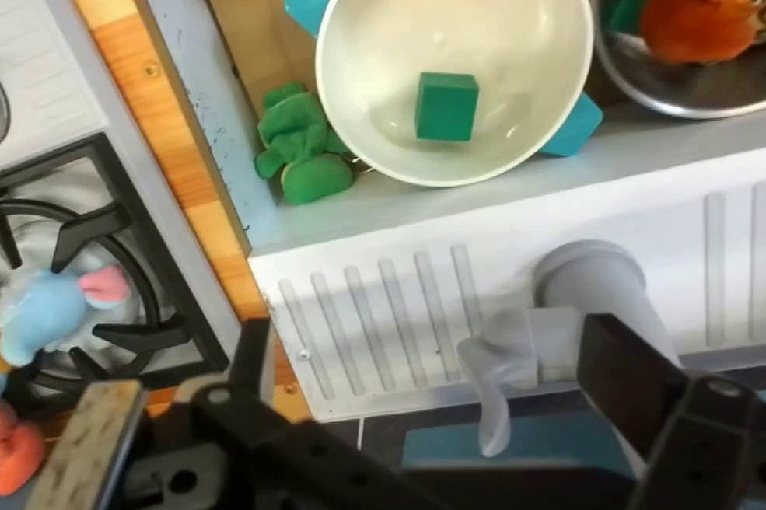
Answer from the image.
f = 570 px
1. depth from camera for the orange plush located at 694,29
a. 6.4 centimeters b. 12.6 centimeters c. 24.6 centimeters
c. 24.6 centimeters
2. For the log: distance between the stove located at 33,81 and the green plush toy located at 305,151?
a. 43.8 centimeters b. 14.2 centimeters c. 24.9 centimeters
b. 14.2 centimeters
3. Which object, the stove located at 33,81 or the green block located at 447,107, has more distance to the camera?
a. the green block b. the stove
a. the green block
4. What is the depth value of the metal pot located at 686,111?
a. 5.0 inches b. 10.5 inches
b. 10.5 inches
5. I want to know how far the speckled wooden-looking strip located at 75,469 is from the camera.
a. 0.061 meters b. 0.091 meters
b. 0.091 meters
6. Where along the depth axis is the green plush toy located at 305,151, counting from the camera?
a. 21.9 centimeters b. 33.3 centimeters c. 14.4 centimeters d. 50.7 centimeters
b. 33.3 centimeters
